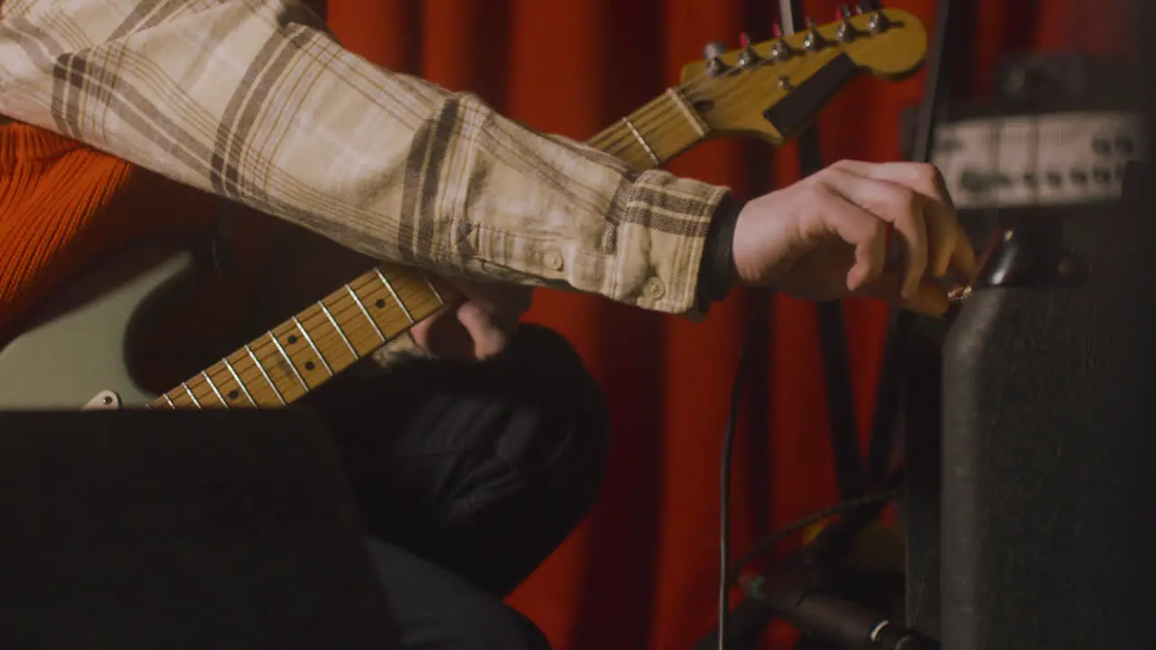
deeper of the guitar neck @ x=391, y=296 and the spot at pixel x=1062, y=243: The guitar neck @ x=391, y=296.
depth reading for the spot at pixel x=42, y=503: 56.6 cm.
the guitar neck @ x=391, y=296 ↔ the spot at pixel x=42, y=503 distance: 34.1 cm.
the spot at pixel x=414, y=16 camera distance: 125.0 cm.
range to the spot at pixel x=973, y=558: 60.1 cm.
